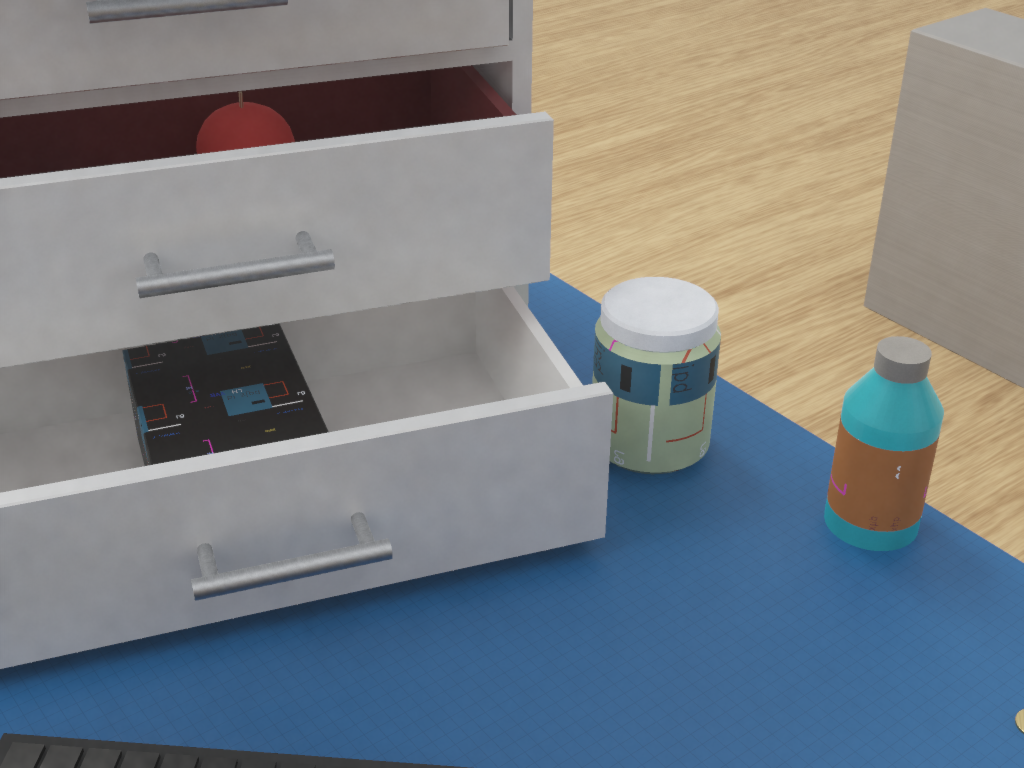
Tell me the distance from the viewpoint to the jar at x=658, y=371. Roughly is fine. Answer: 82 centimeters.
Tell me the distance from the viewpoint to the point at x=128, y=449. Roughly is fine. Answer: 86 centimeters.
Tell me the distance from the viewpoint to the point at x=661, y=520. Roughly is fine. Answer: 83 centimeters.
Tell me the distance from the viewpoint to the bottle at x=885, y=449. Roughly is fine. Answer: 77 centimeters.
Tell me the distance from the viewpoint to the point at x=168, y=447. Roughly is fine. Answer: 75 centimeters.
